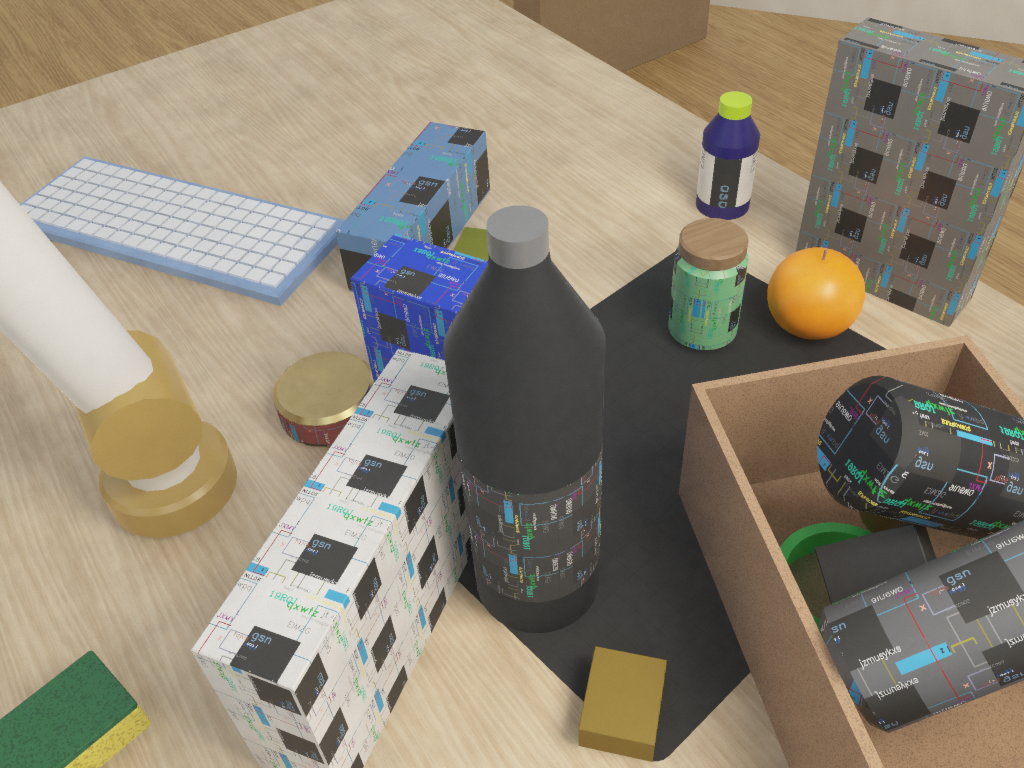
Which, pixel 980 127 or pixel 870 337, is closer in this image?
pixel 980 127

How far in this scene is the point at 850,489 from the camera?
20.94 inches

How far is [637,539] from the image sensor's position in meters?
0.696

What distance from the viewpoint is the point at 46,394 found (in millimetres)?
836

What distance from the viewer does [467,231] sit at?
96.8 cm

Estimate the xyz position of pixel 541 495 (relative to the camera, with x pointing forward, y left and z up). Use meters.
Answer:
(0.537, -0.017, -0.063)

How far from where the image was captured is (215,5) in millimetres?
3078

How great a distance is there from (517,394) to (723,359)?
1.275ft

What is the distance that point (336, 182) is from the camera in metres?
1.048

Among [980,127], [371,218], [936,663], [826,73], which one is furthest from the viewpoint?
[826,73]

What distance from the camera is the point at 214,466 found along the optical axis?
2.368 feet

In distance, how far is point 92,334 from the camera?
0.603 metres

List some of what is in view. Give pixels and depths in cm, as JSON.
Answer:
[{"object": "keyboard", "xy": [184, 228], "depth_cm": 97.2}]

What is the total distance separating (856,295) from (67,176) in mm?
843

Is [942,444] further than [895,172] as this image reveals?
No

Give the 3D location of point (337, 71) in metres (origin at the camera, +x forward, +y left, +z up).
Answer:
(1.228, 0.227, 0.407)

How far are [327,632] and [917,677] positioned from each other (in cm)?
29.9

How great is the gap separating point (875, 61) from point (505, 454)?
46.9 cm
